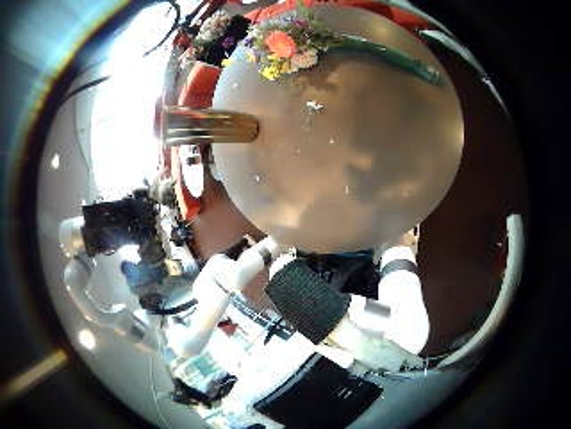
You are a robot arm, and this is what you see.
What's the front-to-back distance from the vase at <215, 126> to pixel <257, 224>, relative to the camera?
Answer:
0.272 meters.
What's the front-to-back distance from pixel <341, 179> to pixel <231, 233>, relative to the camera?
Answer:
2.140 meters.
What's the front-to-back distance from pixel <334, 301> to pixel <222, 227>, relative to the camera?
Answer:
2.447 meters.
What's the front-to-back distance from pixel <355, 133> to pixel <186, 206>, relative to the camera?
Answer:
2.228 meters.
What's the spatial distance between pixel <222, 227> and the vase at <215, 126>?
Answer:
2.606 meters.
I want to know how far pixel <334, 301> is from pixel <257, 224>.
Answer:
0.439 meters.
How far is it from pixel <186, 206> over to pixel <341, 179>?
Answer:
3.052 meters.
